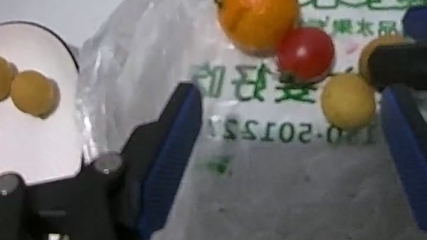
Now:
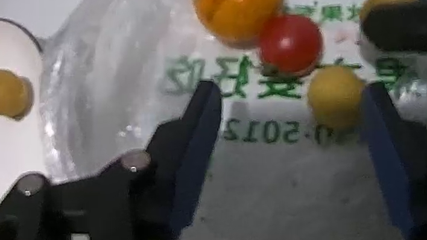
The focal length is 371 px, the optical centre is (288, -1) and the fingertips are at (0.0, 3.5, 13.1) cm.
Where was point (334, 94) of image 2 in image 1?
[345, 99]
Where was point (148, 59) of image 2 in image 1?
[174, 64]
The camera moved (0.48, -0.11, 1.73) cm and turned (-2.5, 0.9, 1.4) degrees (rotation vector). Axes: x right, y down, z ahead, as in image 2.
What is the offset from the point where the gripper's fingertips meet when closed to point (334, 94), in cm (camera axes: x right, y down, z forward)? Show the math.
In image 1: (345, 99)
Lens distortion: too large to triangulate
Estimated depth ≈ 13.3 cm
Right of the camera = (x - centre x) · depth / focal length = (334 - 288) · 13.3 / 371 = 1.6 cm
Down from the camera = (y - centre y) · depth / focal length = (94 - (-1)) · 13.3 / 371 = 3.4 cm
Offset = (right, down, depth) - fingertips = (1.6, 3.4, 13.3) - (0.0, 3.5, 13.1) = (1.6, -0.1, 0.2) cm
Between the fingers? yes
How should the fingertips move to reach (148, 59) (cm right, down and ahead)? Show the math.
In image 1: (174, 64)
Lens distortion: too large to triangulate
Estimated depth ≈ 16.2 cm
Right of the camera ≈ -6.5 cm
Down from the camera ≈ 2.8 cm
Offset = (right, down, depth) - fingertips = (-6.5, 2.8, 16.2) - (0.0, 3.5, 13.1) = (-6.5, -0.7, 3.1) cm
Between the fingers? no
